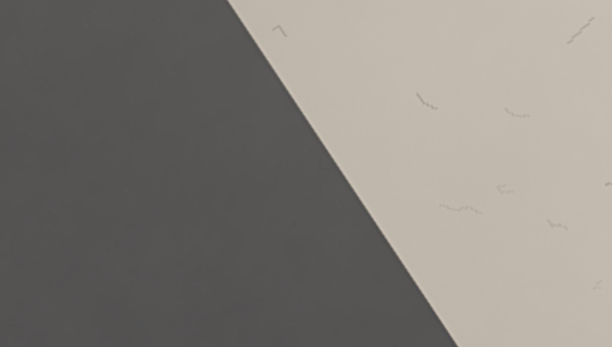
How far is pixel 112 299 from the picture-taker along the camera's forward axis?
36.14 inches

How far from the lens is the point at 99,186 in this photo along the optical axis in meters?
0.950

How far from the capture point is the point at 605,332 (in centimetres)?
19.3

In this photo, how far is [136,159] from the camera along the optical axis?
3.117 ft

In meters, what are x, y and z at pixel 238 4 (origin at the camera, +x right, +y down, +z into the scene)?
(-0.018, -0.045, 0.228)

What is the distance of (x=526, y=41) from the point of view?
212 mm

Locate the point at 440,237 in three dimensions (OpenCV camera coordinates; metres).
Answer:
(0.033, 0.016, 0.205)

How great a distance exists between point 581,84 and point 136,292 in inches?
30.16

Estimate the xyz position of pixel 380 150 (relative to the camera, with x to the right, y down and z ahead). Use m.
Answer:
(0.019, -0.006, 0.212)

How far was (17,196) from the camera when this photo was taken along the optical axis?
3.163 feet

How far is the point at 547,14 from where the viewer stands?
213 millimetres

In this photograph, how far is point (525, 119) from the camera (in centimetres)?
20.8

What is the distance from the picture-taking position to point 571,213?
0.201 m

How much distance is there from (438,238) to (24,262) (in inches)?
32.29
